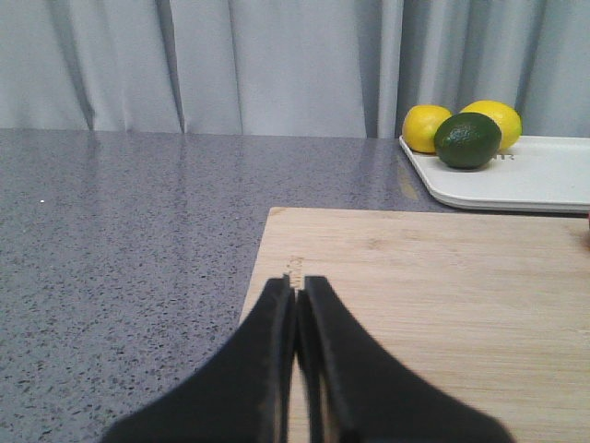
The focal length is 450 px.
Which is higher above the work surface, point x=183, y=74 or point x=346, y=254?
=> point x=183, y=74
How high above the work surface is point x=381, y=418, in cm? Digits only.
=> 11.3
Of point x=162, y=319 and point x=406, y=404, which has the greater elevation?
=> point x=406, y=404
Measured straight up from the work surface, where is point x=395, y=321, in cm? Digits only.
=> 1.6
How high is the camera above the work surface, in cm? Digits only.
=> 16.1
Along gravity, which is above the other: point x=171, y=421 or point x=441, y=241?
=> point x=171, y=421
